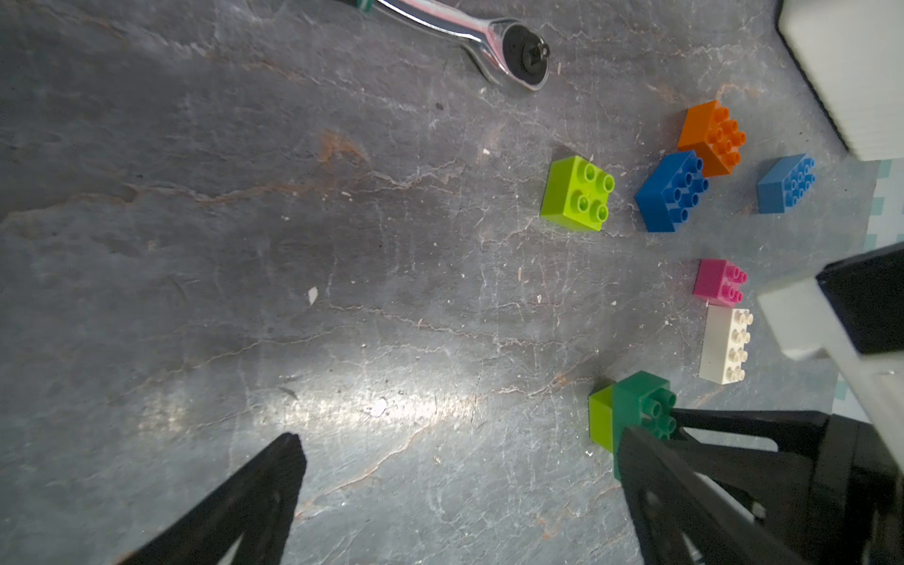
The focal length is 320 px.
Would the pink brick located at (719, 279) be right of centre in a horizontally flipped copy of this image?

No.

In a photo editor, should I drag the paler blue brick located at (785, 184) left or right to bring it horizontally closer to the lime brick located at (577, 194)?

Left.

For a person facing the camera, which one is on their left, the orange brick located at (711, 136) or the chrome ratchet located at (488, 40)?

The orange brick.

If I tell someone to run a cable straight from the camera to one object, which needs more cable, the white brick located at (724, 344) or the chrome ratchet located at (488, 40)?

The white brick.

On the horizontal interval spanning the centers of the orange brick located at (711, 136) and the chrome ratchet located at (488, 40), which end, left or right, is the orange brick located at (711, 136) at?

Right.

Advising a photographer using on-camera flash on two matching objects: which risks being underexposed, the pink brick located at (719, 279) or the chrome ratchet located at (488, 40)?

The pink brick.

